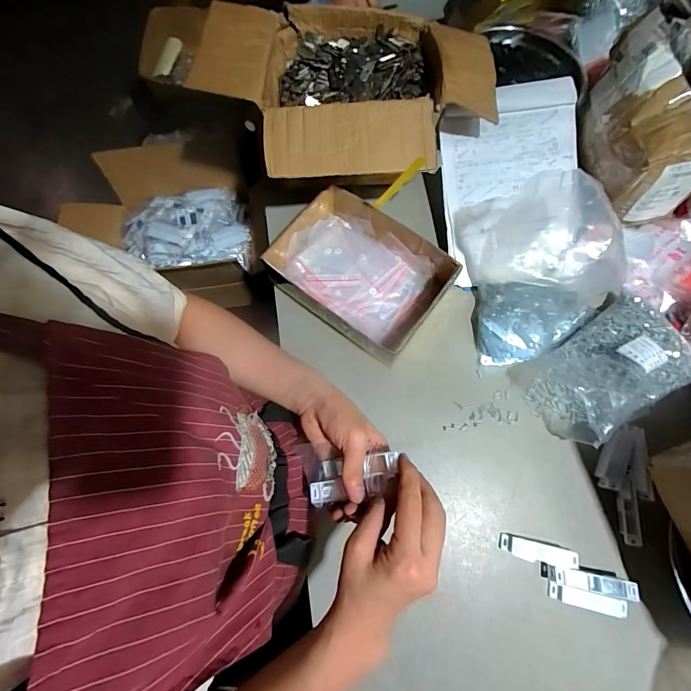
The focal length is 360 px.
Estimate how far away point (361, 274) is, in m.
0.53
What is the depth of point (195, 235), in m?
0.73
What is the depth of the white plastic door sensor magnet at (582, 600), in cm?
45.2
